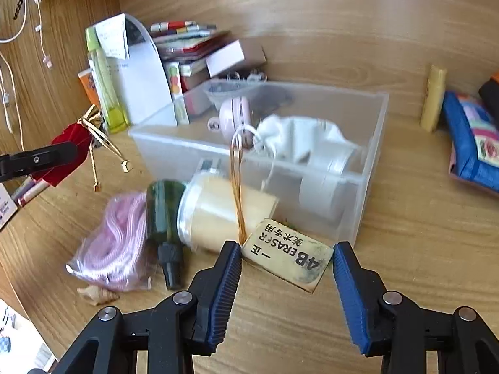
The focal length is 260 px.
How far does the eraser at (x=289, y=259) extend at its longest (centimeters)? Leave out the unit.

3.9

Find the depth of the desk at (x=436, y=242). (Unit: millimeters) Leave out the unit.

205

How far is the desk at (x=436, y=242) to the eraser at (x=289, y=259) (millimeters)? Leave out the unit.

165

